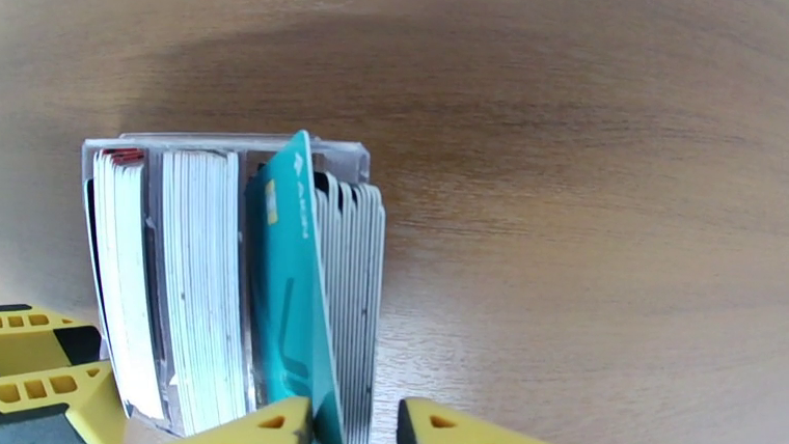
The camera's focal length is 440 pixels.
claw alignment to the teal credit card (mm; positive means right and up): [-20, 19]
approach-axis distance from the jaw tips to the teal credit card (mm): 9
